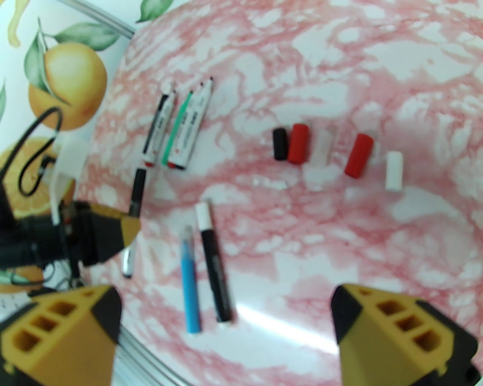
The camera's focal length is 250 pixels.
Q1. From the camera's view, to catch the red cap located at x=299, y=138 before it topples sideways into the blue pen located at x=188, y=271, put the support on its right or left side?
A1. left

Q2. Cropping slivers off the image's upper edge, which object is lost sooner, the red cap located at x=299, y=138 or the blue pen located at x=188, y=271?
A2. the red cap

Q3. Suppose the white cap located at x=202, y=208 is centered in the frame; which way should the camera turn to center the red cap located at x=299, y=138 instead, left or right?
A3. right

